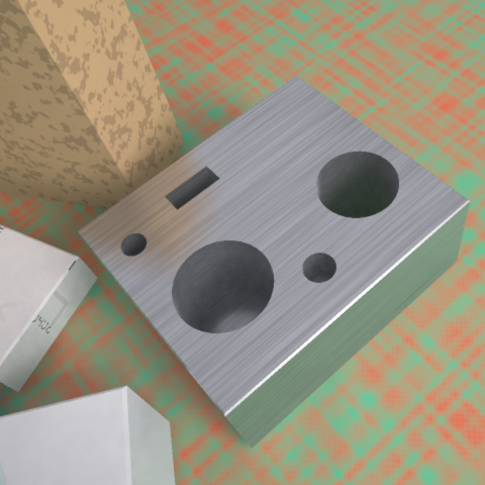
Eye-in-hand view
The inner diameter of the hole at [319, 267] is 1.0 centimetres.
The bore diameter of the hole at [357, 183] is 2.6 centimetres.
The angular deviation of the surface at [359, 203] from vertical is 0 degrees.
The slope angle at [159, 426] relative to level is 90 degrees.
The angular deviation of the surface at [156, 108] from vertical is 0 degrees.
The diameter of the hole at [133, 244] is 0.8 centimetres.
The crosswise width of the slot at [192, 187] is 0.8 centimetres.
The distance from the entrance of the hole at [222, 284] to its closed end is 3.3 centimetres.
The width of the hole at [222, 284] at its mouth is 3.0 centimetres.
